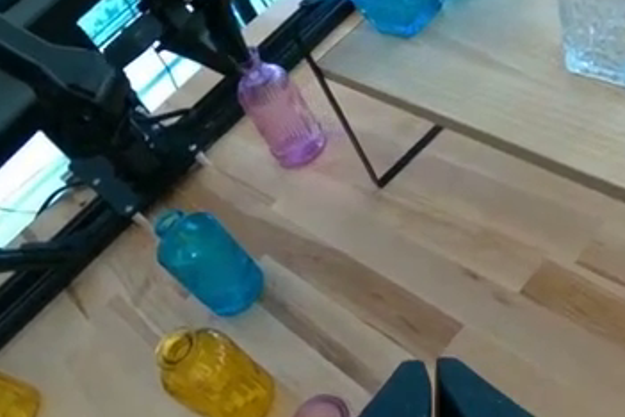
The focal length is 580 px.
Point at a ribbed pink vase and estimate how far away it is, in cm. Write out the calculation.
Pixel: (269, 97)
Edge pixels: (246, 62), (311, 161)
Span in pixels = √((311 - 246)² + (161 - 62)²) = 118 px
True span ≈ 12.0 cm
Distance from the camera = focal length × true span / span in pixels = 580 × 12.0 / 118 = 59.0 cm
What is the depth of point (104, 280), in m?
0.667
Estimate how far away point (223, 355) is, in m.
0.433
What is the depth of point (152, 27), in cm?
48.1
